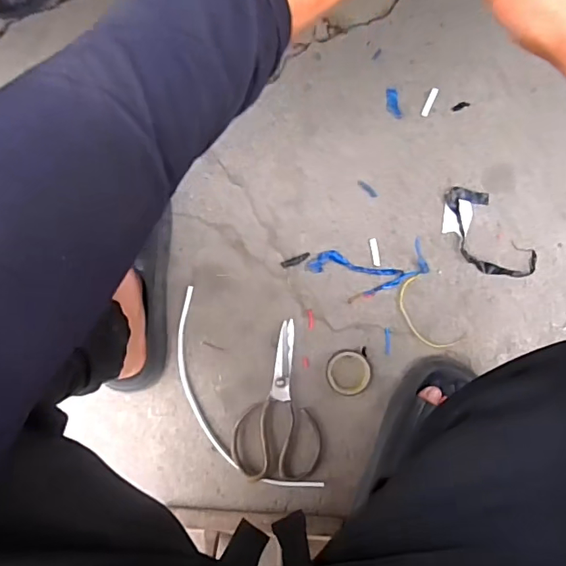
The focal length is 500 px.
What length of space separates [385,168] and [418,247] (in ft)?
0.371

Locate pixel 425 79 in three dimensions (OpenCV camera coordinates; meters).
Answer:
(0.184, -0.261, 0.643)

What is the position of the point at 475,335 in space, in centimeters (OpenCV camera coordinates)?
(25.0, 6.8, 63.0)

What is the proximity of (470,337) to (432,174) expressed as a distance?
0.219 metres

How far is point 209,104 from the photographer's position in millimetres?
198

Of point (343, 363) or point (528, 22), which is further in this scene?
point (343, 363)

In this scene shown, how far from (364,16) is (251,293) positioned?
39.3 cm

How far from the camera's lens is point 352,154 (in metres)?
0.660

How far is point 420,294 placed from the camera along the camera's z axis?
63.9 centimetres

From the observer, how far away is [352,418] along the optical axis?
0.641 meters

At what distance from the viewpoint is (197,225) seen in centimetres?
67.1

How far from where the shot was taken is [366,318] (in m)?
0.642

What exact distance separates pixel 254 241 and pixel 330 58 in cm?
26.2

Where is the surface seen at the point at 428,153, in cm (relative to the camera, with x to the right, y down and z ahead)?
(18.9, -16.8, 64.4)

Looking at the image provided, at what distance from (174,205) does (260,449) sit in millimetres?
340

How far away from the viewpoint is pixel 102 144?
0.558 feet

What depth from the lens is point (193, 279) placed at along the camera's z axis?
2.169ft

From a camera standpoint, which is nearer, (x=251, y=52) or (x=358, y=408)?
(x=251, y=52)

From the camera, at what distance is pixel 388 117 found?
2.149ft

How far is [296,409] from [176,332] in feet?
0.615

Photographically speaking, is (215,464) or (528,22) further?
(215,464)
